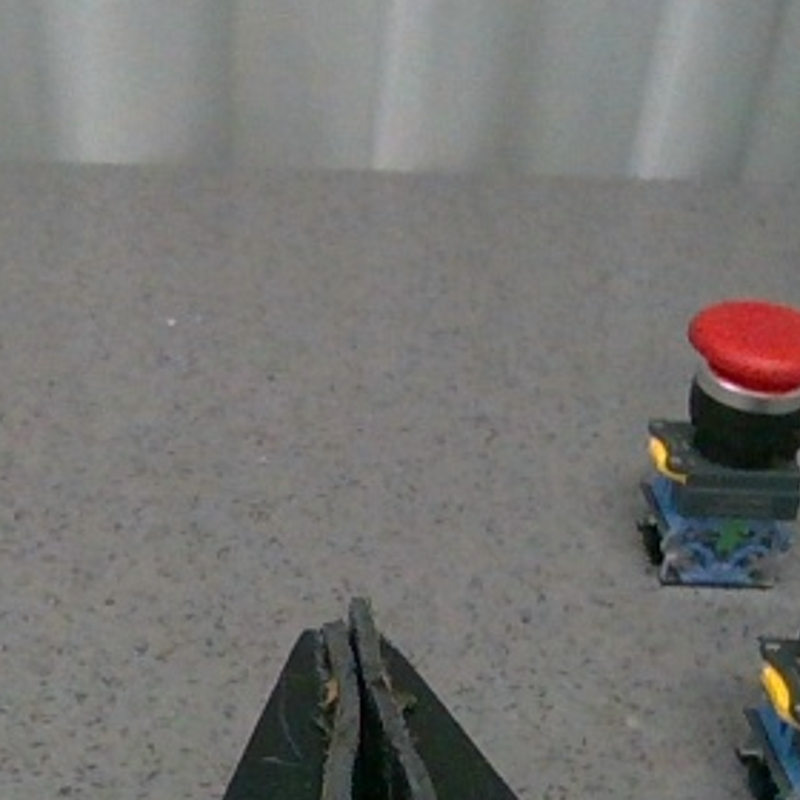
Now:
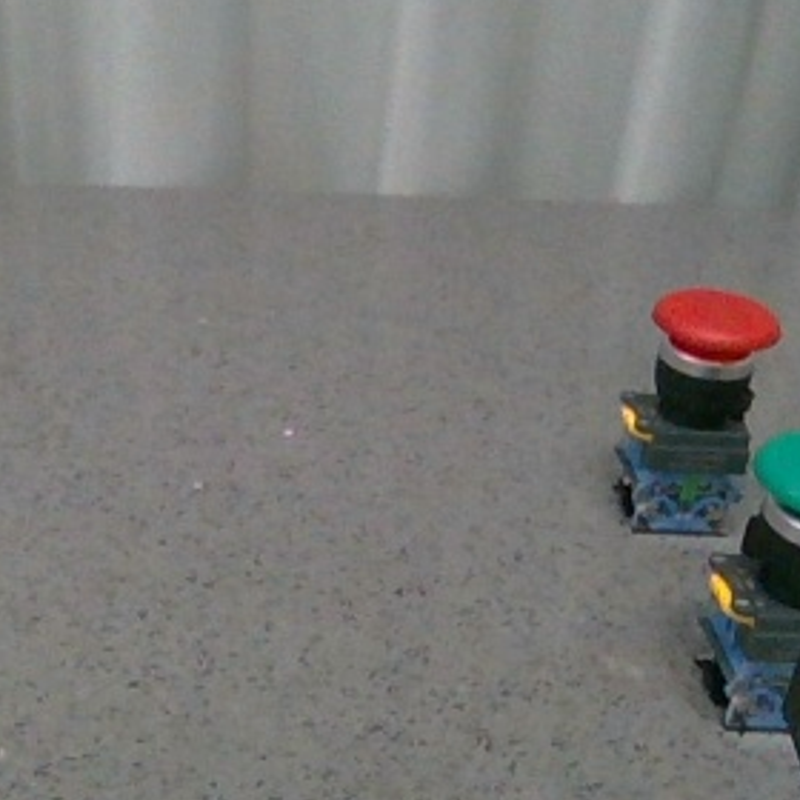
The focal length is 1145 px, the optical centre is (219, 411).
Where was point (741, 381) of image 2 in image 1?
[793, 414]
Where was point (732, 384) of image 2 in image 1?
[783, 418]
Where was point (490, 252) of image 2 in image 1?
[495, 237]
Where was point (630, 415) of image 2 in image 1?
[659, 450]
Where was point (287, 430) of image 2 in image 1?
[261, 455]
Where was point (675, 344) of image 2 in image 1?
[716, 370]
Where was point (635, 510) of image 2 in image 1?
[664, 558]
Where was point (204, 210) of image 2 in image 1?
[180, 190]
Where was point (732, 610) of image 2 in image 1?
[790, 714]
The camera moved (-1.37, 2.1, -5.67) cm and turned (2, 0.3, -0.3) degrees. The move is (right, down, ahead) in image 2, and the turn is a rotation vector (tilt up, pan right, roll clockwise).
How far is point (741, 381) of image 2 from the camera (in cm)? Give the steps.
Match in image 1: (793, 414)
Lens distortion: small
With the camera's turn undone = (793, 414) rotated by (-2, -0.3, 0.3) degrees = (786, 457)
Disparity in y = 457 - 381 = 76 px
Pixels from centre = 457 - 411 = 46 px
Depth = (focal length * move down - pixels from centre * move ahead) / disparity = (1145 * 2.1 - 46 * (-5.67)) / 76 = (2404.5 - (-260.82)) / 76 = 2665.32 / 76 = 35.1 cm
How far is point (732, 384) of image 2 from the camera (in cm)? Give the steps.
Match in image 1: (783, 418)
Lens distortion: small
With the camera's turn undone = (783, 418) rotated by (-2, -0.3, 0.3) degrees = (776, 461)
Disparity in y = 461 - 384 = 77 px
Pixels from centre = 461 - 411 = 50 px
Depth = (focal length * move down - pixels from centre * move ahead) / disparity = (1145 * 2.1 - 50 * (-5.67)) / 77 = (2404.5 - (-283.5)) / 77 = 2688 / 77 = 34.9 cm
